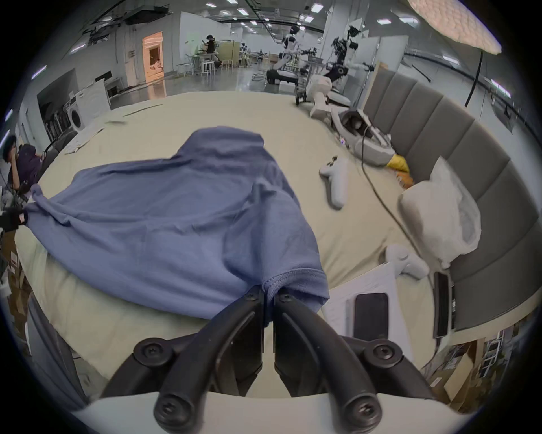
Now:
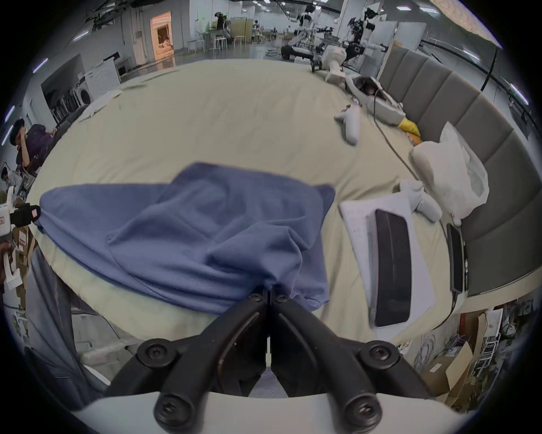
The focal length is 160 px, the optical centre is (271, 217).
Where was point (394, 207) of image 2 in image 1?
[377, 282]
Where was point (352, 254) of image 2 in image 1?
hidden
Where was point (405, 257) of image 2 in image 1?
[383, 332]
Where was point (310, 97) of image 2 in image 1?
[294, 145]
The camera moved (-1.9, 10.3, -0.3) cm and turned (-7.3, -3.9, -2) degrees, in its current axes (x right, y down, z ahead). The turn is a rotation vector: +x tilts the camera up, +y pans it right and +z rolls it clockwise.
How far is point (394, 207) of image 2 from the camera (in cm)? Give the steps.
Match in image 1: (377, 282)
Lens distortion: too large to triangulate
Depth ~ 21.7 cm
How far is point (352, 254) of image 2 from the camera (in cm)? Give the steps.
Match in image 1: hidden, so can't triangulate
Depth ~ 18.3 cm
